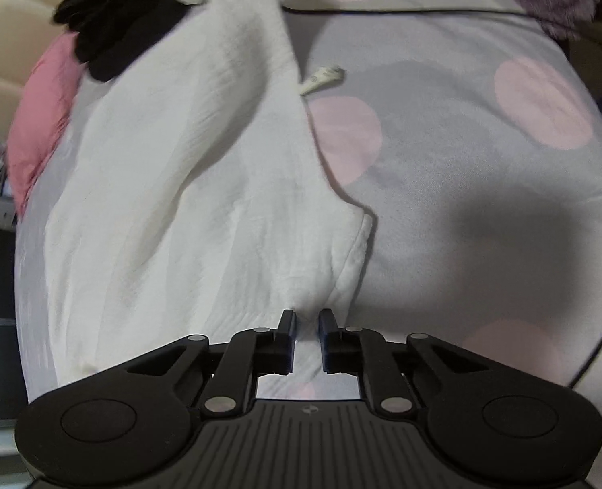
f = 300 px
- depth to the shirt near (195, 186): 0.221 m
- the spot at pixel (324, 126) camera distance: 0.201 m
- the spot at pixel (511, 43) distance from lens: 0.142 m
- range to the spot at pixel (514, 355): 0.124 m
- greater camera distance (the spot at pixel (291, 51), the spot at pixel (268, 305)): the spot at pixel (291, 51)
- spatial distance the shirt near (195, 186) to the spot at pixel (508, 128): 0.226 m
- depth at the spot at pixel (71, 204): 0.397 m
